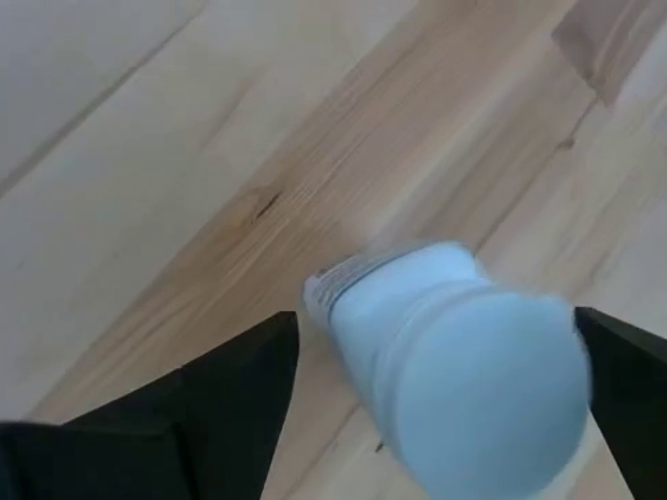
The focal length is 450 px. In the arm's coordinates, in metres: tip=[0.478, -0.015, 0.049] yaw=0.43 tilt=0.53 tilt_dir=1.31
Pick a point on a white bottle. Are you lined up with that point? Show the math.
White bottle: at (464, 356)
Where the gripper would land: (436, 331)
Offset right in the picture ≈ -0.011 m (as if seen from straight overhead; perspective puts the point's pixel right of the landing spot)
Offset up in the picture ≈ 0.001 m
Picture right, in the arm's axes = (cos(yaw), sin(yaw)) = (cos(0.43), sin(0.43)) = (0.909, 0.417)
Picture up, in the arm's axes = (-sin(yaw), cos(yaw)) = (-0.417, 0.909)
Move = offset right * picture right + offset up * picture up = -0.011 * (0.909, 0.417) + 0.001 * (-0.417, 0.909) = (-0.010, -0.004) m
Target = tip + move = (0.478, -0.015) + (-0.010, -0.004) = (0.468, -0.019) m
Length of the move = sqrt((-0.010)^2 + (-0.004)^2) = 0.011 m
Lined up (within 0.02 m)? 0.011 < 0.02, so yes
